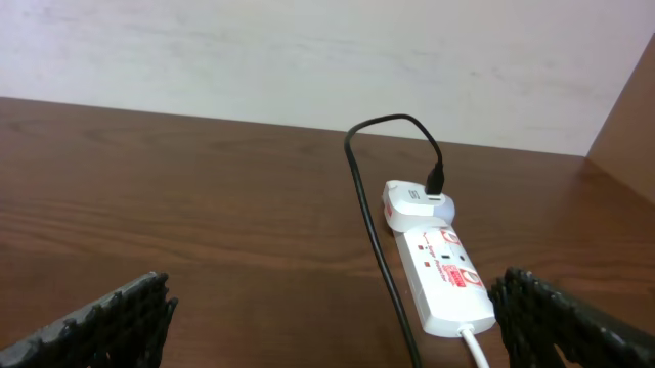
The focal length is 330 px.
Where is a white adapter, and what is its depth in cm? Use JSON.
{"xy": [448, 291], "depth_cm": 27.5}
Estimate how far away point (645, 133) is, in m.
0.526
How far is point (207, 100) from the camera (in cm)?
58.3
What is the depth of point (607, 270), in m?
0.357
